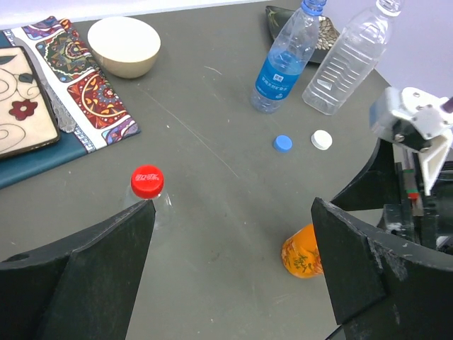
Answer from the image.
> To bring the orange bottle seen at column 301, row 258 to the middle of the view, should the image content be dragged right or left?
left
> Would a gripper starting at the left edge of the image have less or more risk of hitting the orange bottle seen at column 301, row 258 than one at the right edge?
less
